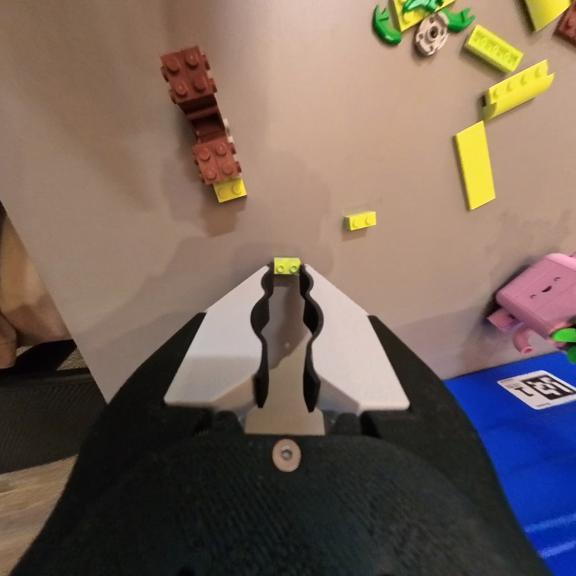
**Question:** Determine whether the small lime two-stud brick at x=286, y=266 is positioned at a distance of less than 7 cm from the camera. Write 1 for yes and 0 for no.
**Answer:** 0

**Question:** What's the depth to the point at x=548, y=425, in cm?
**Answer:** About 15.5 cm.

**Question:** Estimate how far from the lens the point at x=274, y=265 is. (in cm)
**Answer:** About 14.9 cm.

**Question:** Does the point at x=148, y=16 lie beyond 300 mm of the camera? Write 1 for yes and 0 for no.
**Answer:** 0

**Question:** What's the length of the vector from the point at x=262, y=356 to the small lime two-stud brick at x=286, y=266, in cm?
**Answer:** About 8.2 cm.

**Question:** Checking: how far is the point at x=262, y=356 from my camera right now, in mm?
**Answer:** About 76 mm.

